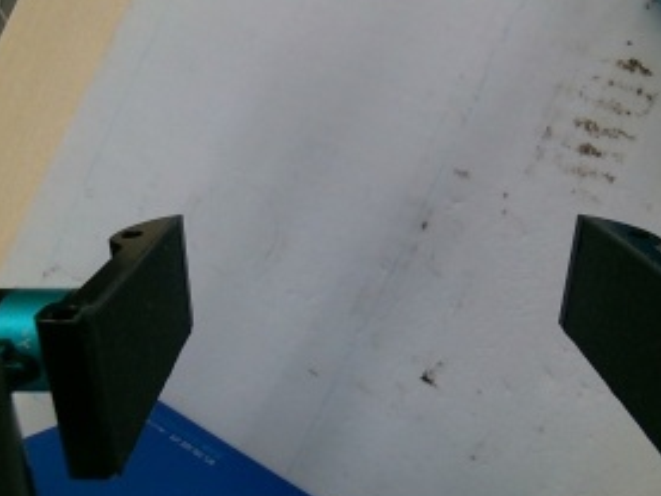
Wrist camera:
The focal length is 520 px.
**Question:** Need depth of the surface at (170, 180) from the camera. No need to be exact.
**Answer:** 29 cm

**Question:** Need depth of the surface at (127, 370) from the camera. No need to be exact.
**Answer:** 8 cm

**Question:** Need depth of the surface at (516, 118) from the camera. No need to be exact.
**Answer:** 25 cm

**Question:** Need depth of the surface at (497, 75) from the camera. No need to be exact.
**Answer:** 26 cm

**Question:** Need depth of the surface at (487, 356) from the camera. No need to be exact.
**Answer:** 25 cm

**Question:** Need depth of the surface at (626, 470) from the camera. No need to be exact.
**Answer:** 24 cm

